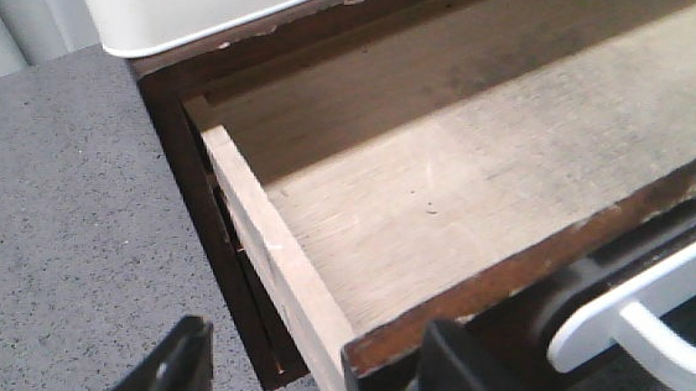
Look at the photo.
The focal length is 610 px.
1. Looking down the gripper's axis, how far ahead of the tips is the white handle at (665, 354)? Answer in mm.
Roughly 32 mm.
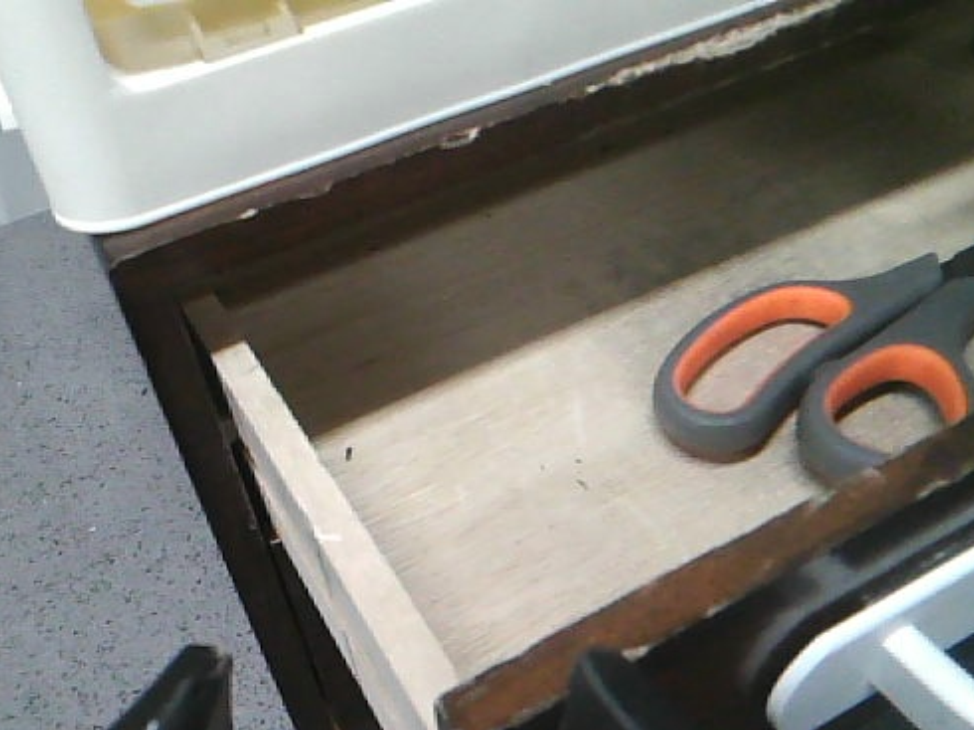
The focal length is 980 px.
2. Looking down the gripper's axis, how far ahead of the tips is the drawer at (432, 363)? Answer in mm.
Roughly 184 mm.
